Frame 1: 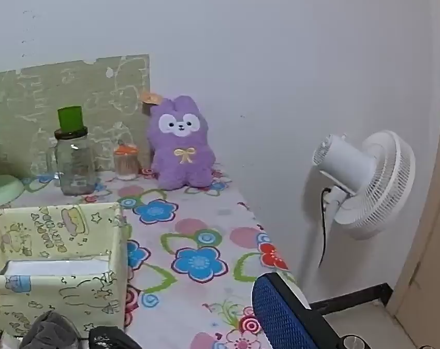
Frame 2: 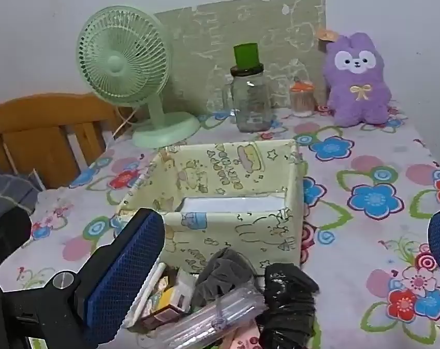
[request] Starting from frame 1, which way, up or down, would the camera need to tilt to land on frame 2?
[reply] down
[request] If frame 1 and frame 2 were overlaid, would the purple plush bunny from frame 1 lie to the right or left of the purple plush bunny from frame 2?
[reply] left
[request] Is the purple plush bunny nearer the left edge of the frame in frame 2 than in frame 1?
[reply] no
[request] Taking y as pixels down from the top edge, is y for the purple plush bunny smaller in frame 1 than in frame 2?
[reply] no
